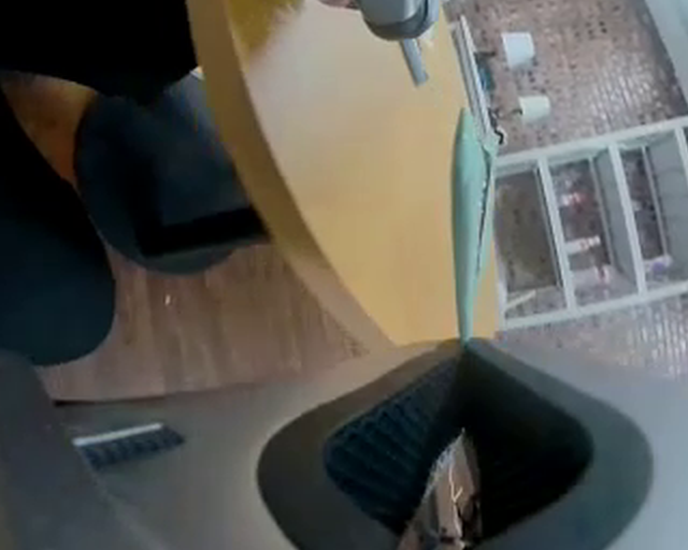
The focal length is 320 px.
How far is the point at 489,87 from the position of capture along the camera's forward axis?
5.208 feet

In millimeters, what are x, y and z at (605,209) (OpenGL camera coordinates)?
(1729, 351, -1692)

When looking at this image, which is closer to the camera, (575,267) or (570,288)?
(570,288)

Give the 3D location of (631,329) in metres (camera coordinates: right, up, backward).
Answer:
(1.931, -0.545, -1.775)

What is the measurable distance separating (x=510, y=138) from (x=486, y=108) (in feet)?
1.954

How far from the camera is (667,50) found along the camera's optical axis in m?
1.168

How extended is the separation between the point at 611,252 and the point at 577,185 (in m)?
0.546

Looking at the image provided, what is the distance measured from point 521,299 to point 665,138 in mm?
1435

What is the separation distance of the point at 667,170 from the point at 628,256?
0.654 m

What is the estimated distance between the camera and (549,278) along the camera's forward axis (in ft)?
6.599

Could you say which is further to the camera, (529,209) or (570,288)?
(529,209)

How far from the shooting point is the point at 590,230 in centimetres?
181.3

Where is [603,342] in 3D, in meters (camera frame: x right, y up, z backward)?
(1.750, -0.615, -1.892)

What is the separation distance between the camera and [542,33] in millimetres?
1668

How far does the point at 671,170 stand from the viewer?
1.179 metres

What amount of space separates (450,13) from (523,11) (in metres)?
0.642

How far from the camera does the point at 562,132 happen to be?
1.760m

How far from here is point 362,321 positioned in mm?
225

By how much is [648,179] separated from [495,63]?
1.493 meters

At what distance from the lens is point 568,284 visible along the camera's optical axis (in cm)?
147.0
